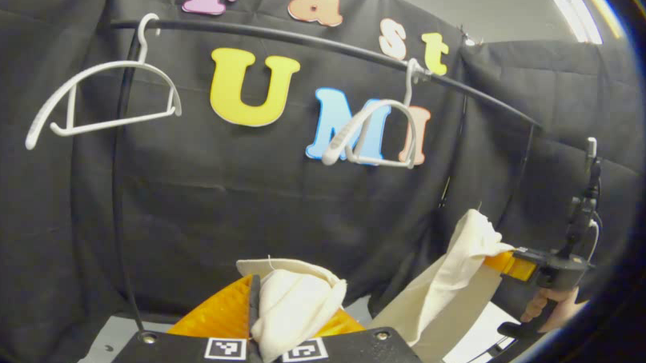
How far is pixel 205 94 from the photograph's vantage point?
79.5 cm

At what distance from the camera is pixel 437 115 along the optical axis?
1.18 metres

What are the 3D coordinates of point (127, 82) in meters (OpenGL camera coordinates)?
(-0.303, 0.173, -0.287)

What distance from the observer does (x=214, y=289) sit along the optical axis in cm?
104.0

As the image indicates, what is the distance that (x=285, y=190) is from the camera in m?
1.03

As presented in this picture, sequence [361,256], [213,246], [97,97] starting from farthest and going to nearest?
[361,256]
[213,246]
[97,97]

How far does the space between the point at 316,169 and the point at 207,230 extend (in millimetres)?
530

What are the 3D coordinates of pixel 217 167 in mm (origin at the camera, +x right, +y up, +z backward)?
(-390, 54, -891)

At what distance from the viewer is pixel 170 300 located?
0.96 meters

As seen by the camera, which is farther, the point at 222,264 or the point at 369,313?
the point at 369,313

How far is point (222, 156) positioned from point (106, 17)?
0.81 metres

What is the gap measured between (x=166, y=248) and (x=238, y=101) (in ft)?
2.44

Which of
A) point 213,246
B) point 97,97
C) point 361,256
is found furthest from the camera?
point 361,256

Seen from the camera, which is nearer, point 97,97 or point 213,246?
point 97,97

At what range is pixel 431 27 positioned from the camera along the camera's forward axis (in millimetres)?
1041

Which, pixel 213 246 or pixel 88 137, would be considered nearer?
pixel 88 137

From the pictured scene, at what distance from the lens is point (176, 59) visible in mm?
699

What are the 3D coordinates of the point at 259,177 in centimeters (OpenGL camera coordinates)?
(-24.4, 1.4, -97.3)

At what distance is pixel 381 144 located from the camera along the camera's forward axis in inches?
45.54

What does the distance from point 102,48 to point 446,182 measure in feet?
5.62

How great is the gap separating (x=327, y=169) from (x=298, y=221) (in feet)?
0.92

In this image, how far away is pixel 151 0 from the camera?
1.840 ft

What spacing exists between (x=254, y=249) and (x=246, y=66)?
33.69 inches
